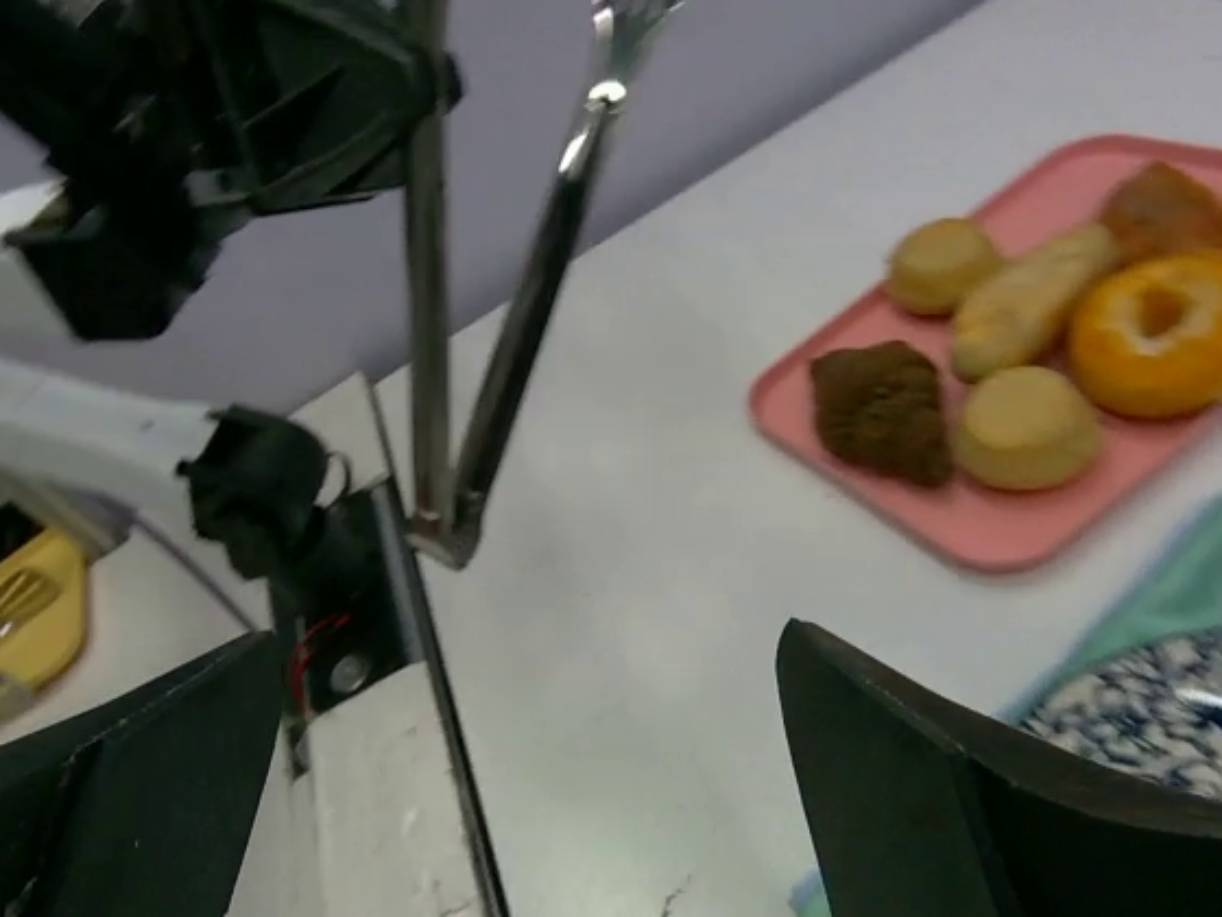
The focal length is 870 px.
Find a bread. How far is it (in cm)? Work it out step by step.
Location: (1028, 431)
Opposite edges: (1027, 367), (1027, 490)
Apparent size = 490 − 367 = 123 px
Actual size ≈ 6.1 cm
Depth = focal length × actual size ÷ apparent size = 870 × 6.1 ÷ 123 = 43.1 cm
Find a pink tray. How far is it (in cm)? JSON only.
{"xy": [980, 529], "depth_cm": 41.7}
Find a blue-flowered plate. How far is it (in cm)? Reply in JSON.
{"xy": [1164, 715], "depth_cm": 31.9}
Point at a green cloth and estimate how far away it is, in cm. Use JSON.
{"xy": [1199, 584], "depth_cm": 33.7}
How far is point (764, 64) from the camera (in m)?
0.754
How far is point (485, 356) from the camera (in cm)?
74.5
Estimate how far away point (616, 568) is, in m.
0.513
